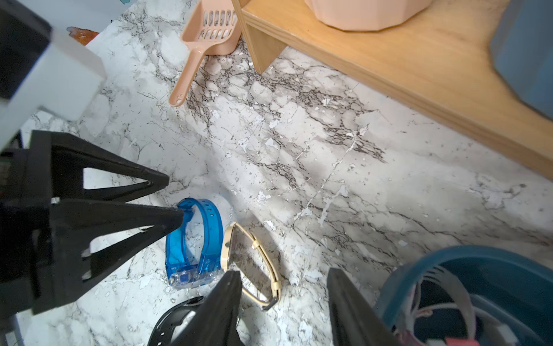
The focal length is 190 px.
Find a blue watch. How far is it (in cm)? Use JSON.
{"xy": [187, 275], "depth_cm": 16.0}
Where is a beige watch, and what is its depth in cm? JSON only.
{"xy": [225, 251], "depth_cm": 15.6}
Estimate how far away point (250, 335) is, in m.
0.166
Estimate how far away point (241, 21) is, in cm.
20.2
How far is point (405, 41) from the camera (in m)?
0.142
